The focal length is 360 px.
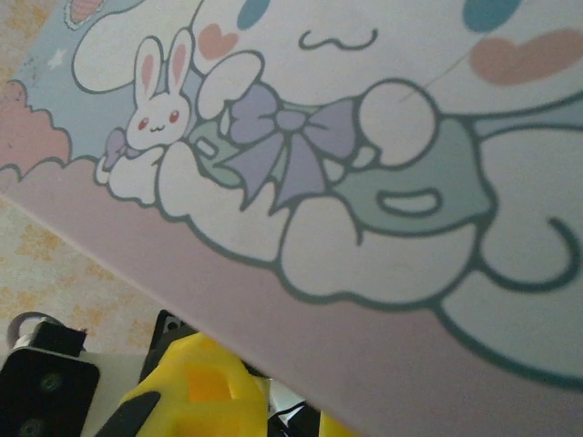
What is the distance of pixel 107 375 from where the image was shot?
0.590 ft

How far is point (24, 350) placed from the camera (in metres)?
0.158

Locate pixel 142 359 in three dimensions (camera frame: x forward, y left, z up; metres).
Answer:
(0.197, 0.085, -0.080)

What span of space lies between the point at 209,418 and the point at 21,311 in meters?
0.605

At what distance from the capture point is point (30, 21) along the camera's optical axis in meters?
0.485

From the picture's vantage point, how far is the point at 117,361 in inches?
7.31

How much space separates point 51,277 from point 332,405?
1.981 ft

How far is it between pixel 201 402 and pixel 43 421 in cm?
14.4

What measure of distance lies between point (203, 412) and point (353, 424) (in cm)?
2.5

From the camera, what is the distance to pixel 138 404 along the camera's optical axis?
0.060 metres

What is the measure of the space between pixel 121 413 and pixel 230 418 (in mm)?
18

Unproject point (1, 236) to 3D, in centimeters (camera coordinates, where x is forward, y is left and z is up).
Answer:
(49.1, 40.9, -2.9)

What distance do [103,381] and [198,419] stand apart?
0.501 ft

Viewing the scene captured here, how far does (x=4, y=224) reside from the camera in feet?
1.614

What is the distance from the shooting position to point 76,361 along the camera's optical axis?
17.1 cm

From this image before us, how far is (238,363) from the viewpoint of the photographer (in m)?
0.073

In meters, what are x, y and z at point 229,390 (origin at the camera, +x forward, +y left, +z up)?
(0.072, 0.014, -0.036)

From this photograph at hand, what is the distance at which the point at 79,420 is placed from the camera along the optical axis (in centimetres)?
16.3
